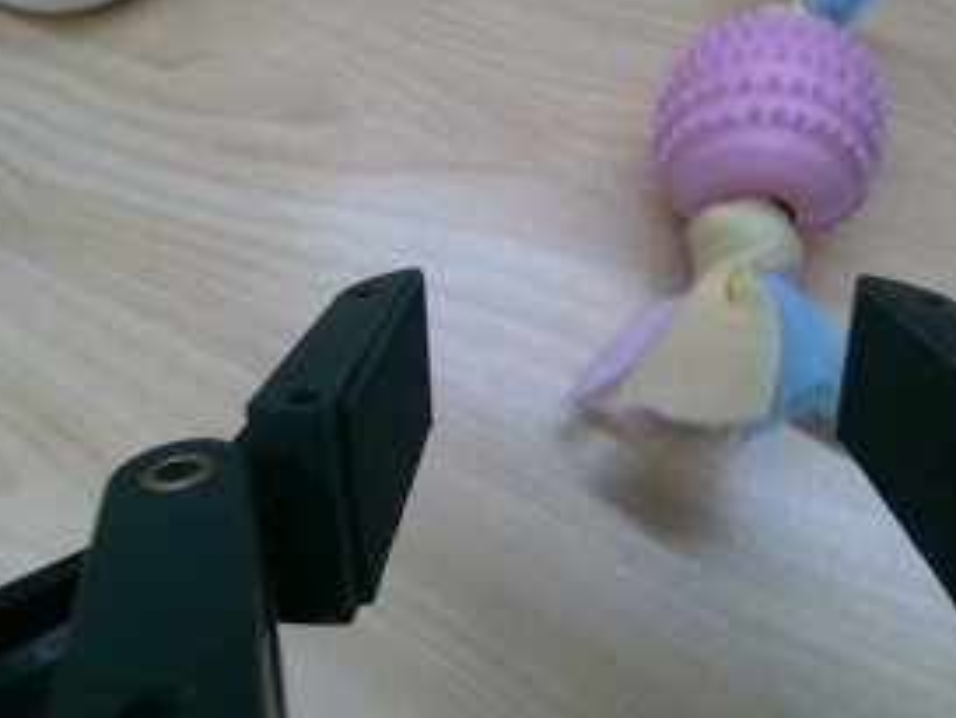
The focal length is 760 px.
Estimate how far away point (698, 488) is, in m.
0.175
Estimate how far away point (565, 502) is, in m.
0.173
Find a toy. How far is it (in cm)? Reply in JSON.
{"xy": [772, 113], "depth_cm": 16.5}
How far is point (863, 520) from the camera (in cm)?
17.3
